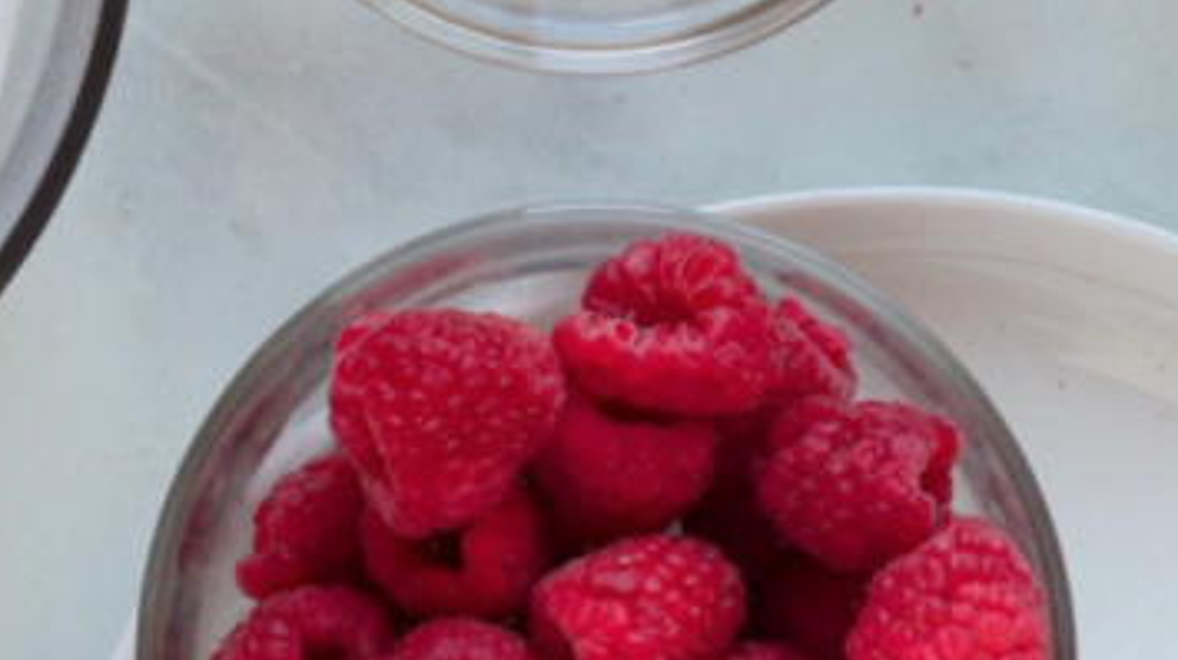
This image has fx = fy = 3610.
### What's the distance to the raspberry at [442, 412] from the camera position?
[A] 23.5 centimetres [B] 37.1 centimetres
[B] 37.1 centimetres

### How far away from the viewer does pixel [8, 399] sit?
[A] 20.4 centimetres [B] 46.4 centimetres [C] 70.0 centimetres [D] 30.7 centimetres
[B] 46.4 centimetres

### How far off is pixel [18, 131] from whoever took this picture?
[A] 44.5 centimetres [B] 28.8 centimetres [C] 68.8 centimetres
[A] 44.5 centimetres

